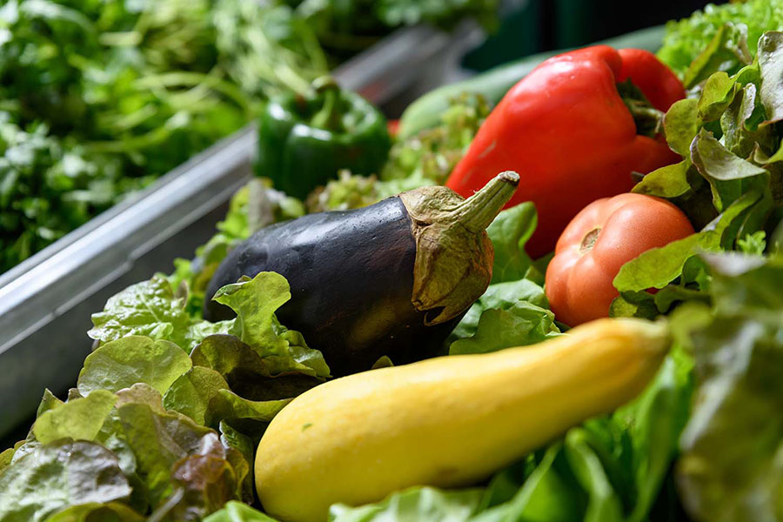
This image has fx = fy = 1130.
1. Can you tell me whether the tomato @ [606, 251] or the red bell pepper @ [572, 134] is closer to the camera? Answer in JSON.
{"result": "tomato"}
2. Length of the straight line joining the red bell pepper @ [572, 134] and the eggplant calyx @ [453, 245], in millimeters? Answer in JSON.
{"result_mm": 142}
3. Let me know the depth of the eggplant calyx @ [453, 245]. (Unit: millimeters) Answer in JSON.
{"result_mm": 546}
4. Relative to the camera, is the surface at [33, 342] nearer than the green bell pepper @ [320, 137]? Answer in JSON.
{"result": true}
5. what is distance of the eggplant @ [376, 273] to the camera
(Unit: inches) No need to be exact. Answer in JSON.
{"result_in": 22}
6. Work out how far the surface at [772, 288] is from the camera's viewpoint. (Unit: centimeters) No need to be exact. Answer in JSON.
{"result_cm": 41}
